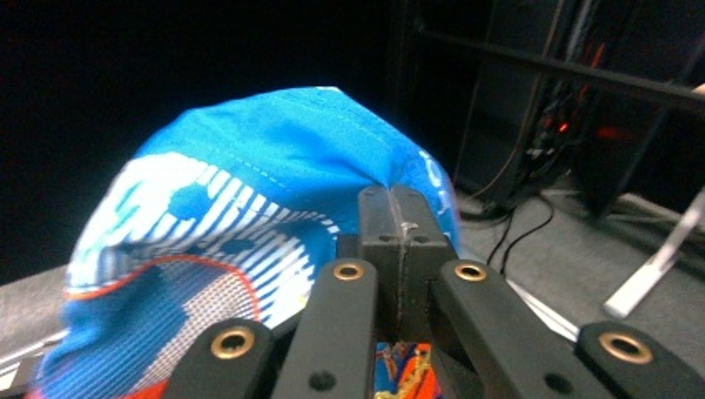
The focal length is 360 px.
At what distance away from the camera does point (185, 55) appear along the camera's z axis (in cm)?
96.6

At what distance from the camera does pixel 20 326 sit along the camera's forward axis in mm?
1001

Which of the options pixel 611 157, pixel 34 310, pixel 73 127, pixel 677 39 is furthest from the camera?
pixel 611 157

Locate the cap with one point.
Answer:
[250,192]

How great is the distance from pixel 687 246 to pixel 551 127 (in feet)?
2.512

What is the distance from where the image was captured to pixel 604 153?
4.943 ft

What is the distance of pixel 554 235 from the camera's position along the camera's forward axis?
1.581m

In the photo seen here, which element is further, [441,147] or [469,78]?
[441,147]

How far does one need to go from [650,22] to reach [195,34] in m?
1.593

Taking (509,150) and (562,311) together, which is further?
(509,150)

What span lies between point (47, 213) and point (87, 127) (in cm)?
27.5

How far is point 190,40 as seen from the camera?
0.951 m

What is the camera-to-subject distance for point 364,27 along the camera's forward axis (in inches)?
48.67

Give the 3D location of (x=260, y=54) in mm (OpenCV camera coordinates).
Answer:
(-275, -435, 1081)

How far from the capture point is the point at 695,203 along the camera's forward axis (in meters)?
1.236

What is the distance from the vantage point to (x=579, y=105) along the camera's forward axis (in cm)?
164.7

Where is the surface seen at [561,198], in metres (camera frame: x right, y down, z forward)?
(1.046, -0.002, 1.797)

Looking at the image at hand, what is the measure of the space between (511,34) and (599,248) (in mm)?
962
